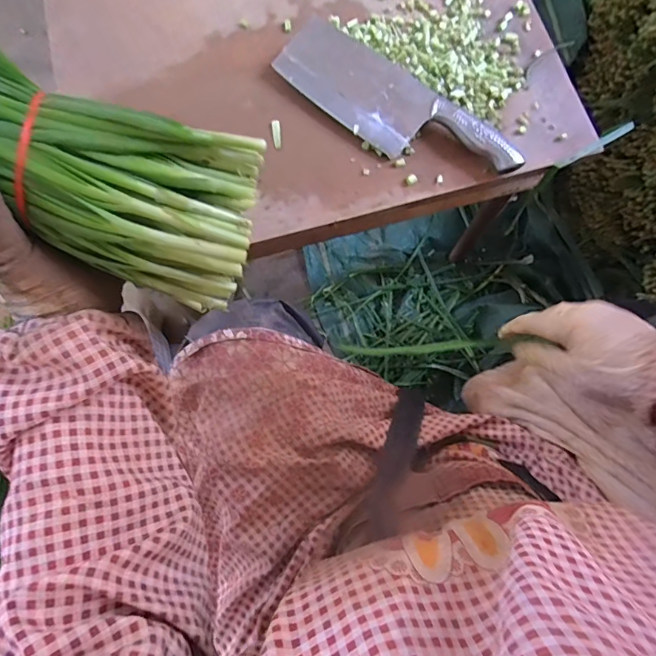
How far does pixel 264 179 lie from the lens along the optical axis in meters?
0.49

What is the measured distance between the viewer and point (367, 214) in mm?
490

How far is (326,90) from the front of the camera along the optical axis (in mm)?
495

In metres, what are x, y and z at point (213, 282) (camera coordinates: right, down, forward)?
(-0.075, -0.030, 0.285)

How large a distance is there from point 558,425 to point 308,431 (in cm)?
24.9

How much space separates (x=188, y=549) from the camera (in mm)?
284

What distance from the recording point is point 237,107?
516mm

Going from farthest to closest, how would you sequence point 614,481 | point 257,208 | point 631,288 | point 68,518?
1. point 631,288
2. point 257,208
3. point 614,481
4. point 68,518

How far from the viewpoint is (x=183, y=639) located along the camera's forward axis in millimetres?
243

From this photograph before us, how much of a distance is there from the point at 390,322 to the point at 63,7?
25.55 inches

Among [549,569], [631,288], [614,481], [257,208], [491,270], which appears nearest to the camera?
[549,569]

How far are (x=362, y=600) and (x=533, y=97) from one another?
0.54m

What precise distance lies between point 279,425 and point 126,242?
23.0 centimetres

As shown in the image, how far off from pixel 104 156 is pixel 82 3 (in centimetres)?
45.9

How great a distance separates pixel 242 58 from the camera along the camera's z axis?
52.9 centimetres

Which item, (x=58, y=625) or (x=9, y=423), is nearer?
(x=58, y=625)

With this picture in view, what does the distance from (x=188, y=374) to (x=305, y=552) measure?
200mm

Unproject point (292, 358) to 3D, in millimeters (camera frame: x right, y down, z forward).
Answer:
(-37, 31, 447)

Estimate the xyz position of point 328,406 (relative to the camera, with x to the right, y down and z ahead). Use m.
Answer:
(0.000, 0.079, 0.439)

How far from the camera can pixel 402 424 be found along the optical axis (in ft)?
1.48

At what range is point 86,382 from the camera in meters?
0.26

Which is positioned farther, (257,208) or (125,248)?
(257,208)
